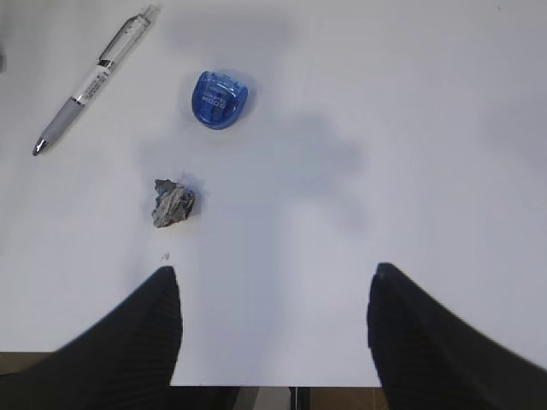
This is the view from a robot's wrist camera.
<question>Which horizontal and vertical shift centers the end effector on the blue pencil sharpener?
A) 3 cm left; 1 cm up
B) 3 cm right; 1 cm up</question>
<answer>A</answer>
<question>With 30 cm more along my pointing direction, would I still be short of the blue pencil sharpener?
A) No
B) Yes</question>
<answer>A</answer>
